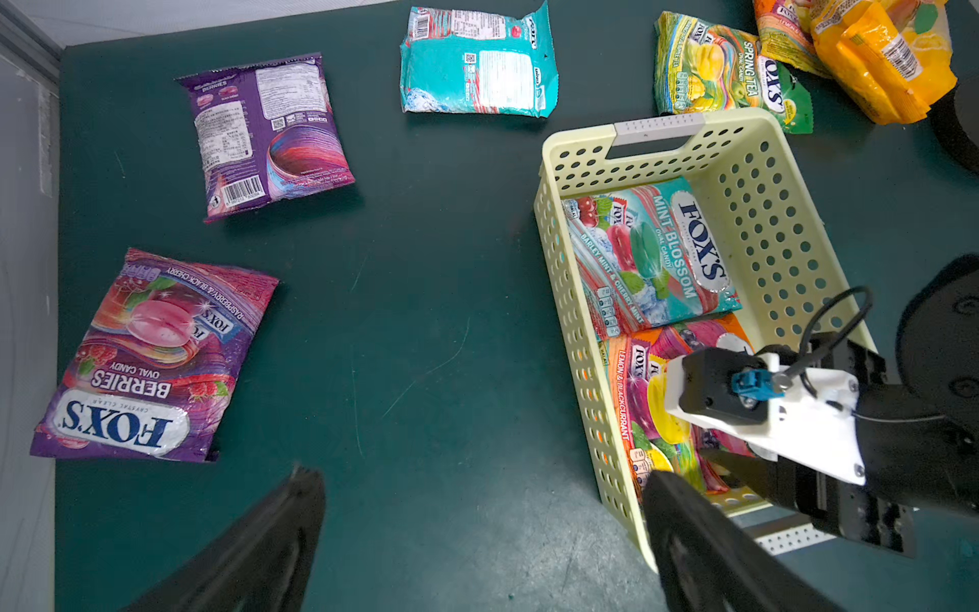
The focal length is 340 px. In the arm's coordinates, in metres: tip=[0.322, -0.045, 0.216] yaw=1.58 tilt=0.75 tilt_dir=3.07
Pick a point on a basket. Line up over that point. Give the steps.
Basket: pixel (752, 174)
Going straight down, the gripper lands at: (466, 431)
Error right in the picture: about 0.259 m
Error up in the picture: about 0.210 m
Picture right, in the arm's axes = (cos(yaw), sin(yaw)) = (cos(1.58), sin(1.58)) = (-0.009, 1.000)
Picture up, in the arm's axes = (-sin(yaw), cos(yaw)) = (-1.000, -0.009)
Move = error right * picture right + error up * picture up = 0.259 * (-0.009, 1.000) + 0.210 * (-1.000, -0.009) = (-0.212, 0.257) m
Target = tip + move = (0.322, -0.045) + (-0.212, 0.257) = (0.110, 0.212) m
Length of the move = sqrt((-0.212)^2 + 0.257^2) = 0.333 m
Already lined up (within 0.02 m)? 0.333 >= 0.02, so no
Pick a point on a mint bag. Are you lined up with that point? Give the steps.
Mint bag: pixel (652, 254)
Going straight down, the gripper lands at: (466, 431)
Error right in the picture: about 0.170 m
Error up in the picture: about 0.146 m
Picture right, in the arm's axes = (cos(yaw), sin(yaw)) = (cos(1.58), sin(1.58)) = (-0.009, 1.000)
Picture up, in the arm's axes = (-sin(yaw), cos(yaw)) = (-1.000, -0.009)
Move = error right * picture right + error up * picture up = 0.170 * (-0.009, 1.000) + 0.146 * (-1.000, -0.009) = (-0.148, 0.169) m
Target = tip + move = (0.322, -0.045) + (-0.148, 0.169) = (0.174, 0.124) m
Length of the move = sqrt((-0.148)^2 + 0.169^2) = 0.225 m
Lined up (within 0.02 m)? 0.225 >= 0.02, so no
